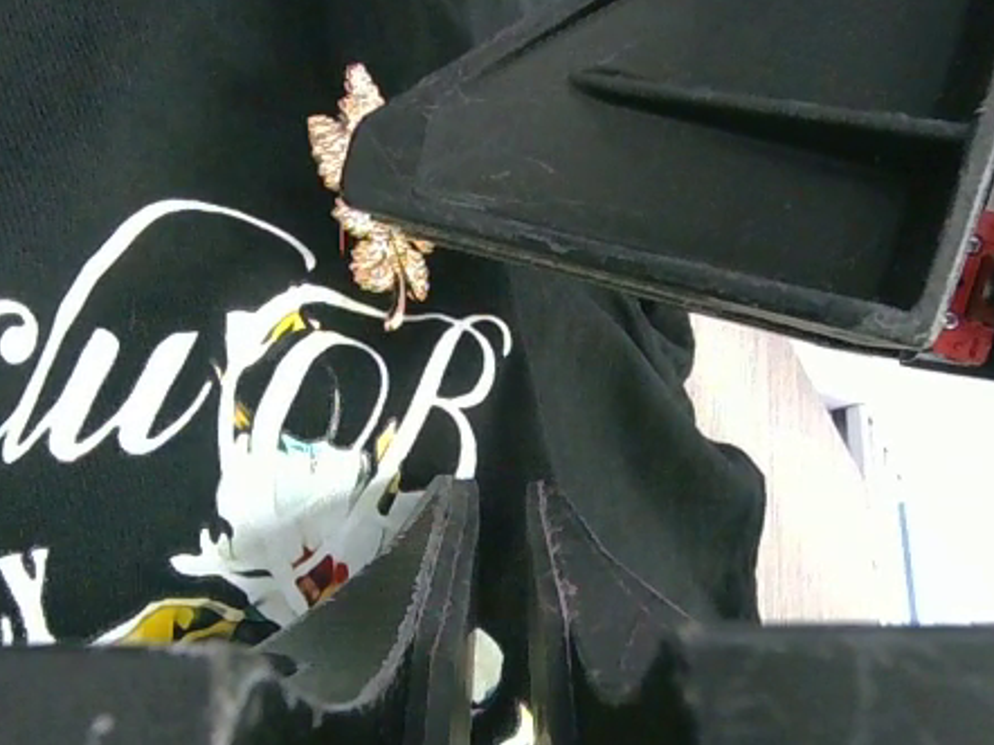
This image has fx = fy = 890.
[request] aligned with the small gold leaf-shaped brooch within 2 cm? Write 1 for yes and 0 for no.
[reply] 0
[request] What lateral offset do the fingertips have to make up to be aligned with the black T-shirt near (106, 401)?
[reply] left by 4.6 cm
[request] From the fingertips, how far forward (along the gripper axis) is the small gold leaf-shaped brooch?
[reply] 3.3 cm
